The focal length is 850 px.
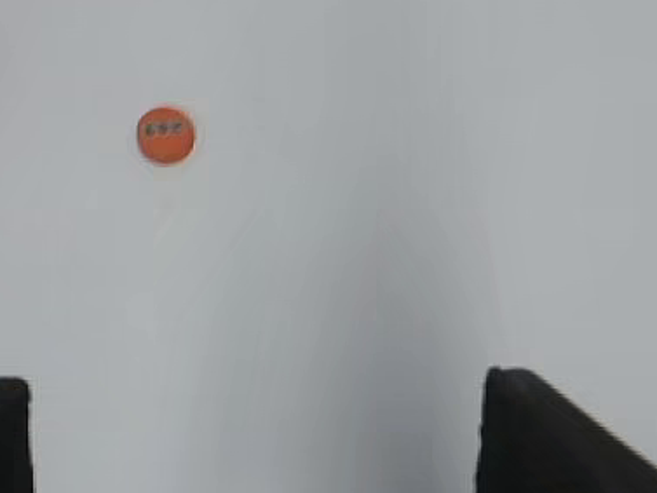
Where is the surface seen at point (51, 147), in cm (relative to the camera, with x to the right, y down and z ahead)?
(-14.5, -5.2, 44.2)

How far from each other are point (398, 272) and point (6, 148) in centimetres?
21.4

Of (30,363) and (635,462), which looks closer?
(635,462)

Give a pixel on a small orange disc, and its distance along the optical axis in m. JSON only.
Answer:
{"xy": [162, 135], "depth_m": 0.441}

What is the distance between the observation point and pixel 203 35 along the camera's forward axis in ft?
1.555

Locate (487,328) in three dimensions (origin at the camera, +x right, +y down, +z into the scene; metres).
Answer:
(0.079, 0.041, 0.432)

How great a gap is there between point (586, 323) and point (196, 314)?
0.194 m

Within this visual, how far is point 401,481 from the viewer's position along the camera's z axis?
402 mm

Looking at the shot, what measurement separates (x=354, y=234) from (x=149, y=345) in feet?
0.390

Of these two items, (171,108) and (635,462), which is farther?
(171,108)

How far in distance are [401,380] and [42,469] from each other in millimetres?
174

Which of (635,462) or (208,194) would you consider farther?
(208,194)

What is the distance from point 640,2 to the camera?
509mm

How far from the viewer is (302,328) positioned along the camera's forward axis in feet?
1.384

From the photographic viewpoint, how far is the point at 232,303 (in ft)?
1.386

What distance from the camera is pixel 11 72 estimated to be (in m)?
0.454

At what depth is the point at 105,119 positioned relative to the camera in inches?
17.73

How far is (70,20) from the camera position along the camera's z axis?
46.9 cm
